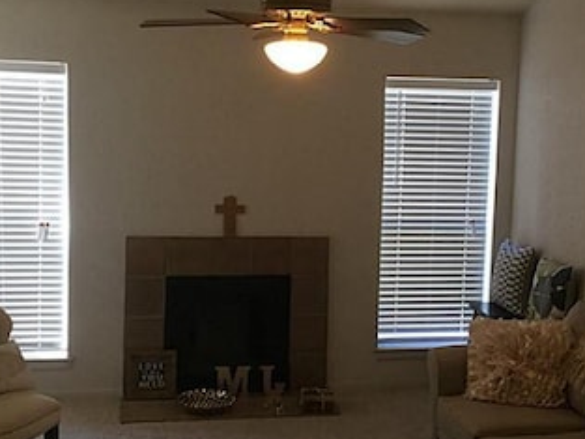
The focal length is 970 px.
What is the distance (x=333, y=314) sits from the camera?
6.27 m

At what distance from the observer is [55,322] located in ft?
20.0

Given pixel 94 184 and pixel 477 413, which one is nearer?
pixel 477 413

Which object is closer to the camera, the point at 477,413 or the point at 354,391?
the point at 477,413

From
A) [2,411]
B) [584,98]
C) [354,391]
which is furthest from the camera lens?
[354,391]

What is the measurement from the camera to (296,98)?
606 cm

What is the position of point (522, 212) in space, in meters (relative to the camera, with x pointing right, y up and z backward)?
(1.49, 0.05, -6.15)

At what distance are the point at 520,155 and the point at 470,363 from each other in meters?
2.03

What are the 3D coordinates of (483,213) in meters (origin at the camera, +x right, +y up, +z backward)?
(1.29, 0.04, -6.44)

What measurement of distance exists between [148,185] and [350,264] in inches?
53.9

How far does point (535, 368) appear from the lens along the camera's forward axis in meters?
4.44

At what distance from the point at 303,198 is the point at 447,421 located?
2.09 metres

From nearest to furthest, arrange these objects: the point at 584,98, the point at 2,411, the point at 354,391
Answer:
the point at 2,411 → the point at 584,98 → the point at 354,391

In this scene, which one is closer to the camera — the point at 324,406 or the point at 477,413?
the point at 477,413

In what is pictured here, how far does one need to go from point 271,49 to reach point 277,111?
2488 millimetres

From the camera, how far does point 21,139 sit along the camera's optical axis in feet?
19.4

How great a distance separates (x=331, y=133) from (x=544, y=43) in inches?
56.2

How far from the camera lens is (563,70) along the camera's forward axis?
5.51 meters

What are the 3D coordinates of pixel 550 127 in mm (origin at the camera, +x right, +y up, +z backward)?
(1546, 550, -5690)

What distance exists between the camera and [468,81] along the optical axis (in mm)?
6251

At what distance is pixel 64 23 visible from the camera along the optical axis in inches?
229

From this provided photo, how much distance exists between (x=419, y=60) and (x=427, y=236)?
116 cm

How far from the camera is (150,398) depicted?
19.8 ft
